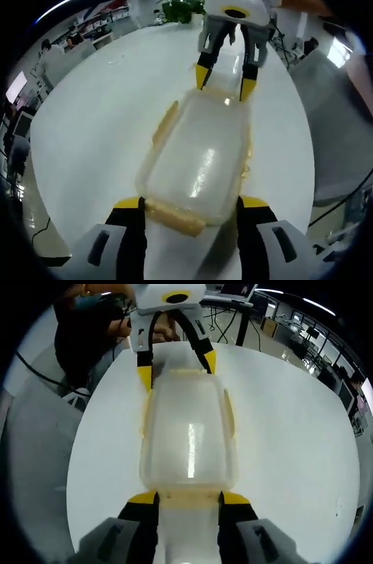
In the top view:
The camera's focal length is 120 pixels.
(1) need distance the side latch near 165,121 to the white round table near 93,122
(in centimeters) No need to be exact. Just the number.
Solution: 15
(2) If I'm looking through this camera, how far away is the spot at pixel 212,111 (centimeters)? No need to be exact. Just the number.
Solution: 18
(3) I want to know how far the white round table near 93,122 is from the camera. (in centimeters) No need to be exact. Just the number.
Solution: 18
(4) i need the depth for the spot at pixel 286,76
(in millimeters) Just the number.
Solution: 272
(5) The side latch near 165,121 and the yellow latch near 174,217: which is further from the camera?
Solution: side latch
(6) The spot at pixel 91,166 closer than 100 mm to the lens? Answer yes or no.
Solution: No.
